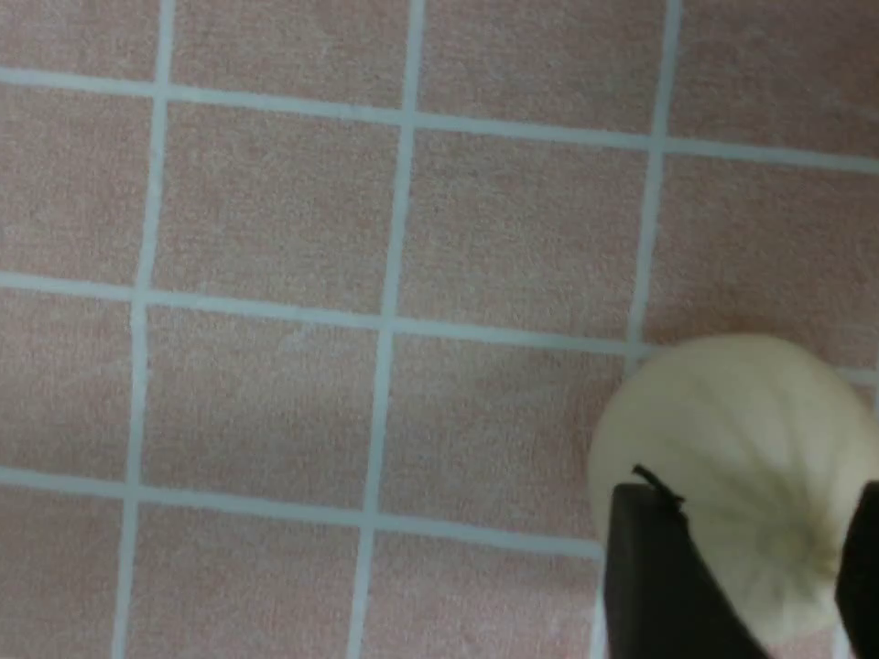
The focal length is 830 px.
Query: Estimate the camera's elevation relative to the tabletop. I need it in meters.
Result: about 0.164 metres
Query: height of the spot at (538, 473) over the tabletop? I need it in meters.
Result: about 0.000 metres
